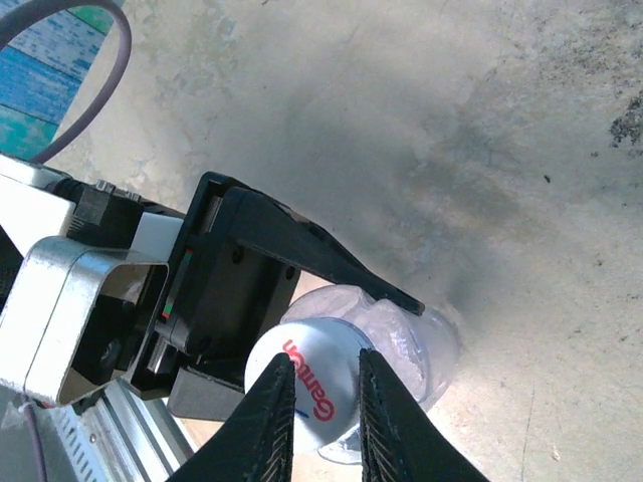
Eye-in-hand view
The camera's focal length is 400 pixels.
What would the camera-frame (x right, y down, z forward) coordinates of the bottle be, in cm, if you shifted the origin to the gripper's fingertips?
(0.2, -1.0, 1.1)
